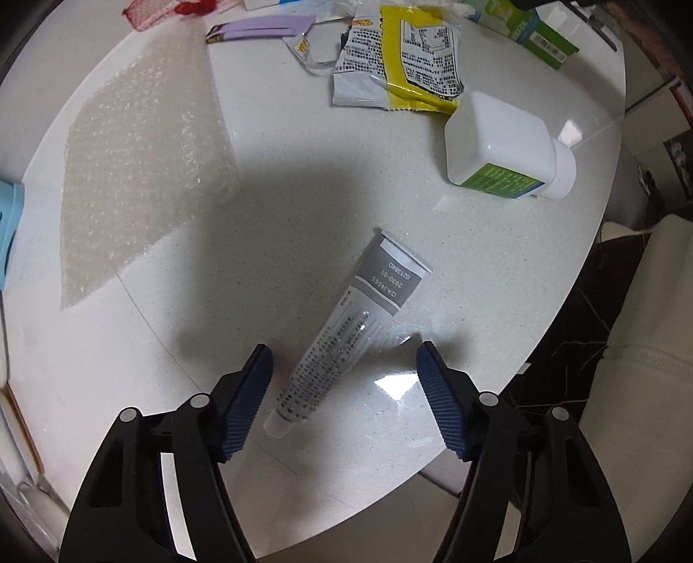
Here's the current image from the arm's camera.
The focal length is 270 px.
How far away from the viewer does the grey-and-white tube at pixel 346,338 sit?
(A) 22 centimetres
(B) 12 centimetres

(B)

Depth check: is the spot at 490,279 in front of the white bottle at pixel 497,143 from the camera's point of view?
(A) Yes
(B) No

(B)

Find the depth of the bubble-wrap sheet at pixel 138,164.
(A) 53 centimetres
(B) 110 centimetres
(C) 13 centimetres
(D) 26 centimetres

(C)

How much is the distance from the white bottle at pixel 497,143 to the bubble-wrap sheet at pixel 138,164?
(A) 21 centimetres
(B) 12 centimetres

(A)

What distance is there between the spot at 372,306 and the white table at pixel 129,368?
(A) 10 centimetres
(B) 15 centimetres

(B)

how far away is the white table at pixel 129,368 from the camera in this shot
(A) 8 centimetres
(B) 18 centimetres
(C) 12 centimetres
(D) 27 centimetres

(C)

